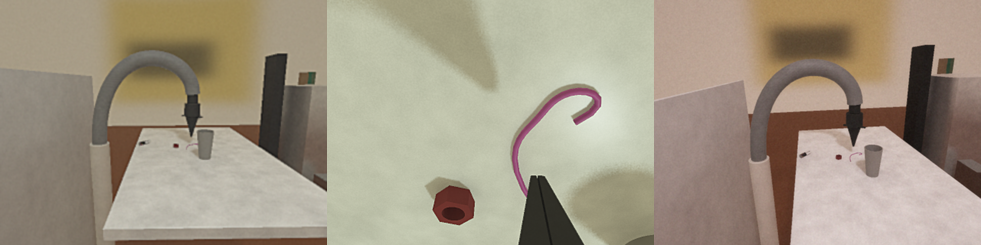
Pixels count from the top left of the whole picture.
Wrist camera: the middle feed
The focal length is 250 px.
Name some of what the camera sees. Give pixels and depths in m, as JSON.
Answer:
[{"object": "nut", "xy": [455, 200], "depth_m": 0.170}]

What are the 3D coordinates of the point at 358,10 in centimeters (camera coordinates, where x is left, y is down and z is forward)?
(5.7, -4.9, 10.9)

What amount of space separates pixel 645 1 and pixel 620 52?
2.2cm

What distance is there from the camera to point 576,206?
0.625 ft

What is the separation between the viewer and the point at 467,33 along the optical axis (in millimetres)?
114

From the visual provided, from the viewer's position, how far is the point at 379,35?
116mm

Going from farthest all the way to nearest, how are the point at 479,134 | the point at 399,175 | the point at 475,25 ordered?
the point at 399,175
the point at 479,134
the point at 475,25

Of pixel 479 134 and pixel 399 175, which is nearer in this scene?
pixel 479 134

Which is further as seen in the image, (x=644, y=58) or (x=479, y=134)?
(x=479, y=134)

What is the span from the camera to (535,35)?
0.11 metres

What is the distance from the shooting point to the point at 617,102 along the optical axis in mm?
134

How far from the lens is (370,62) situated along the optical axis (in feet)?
0.41

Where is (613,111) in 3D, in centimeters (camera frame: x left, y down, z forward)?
(-6.8, -0.6, 13.8)

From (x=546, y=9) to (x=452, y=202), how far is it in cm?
12.9

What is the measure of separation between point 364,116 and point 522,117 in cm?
9.0

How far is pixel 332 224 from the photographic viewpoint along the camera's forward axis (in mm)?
212

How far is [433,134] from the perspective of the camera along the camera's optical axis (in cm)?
15.1
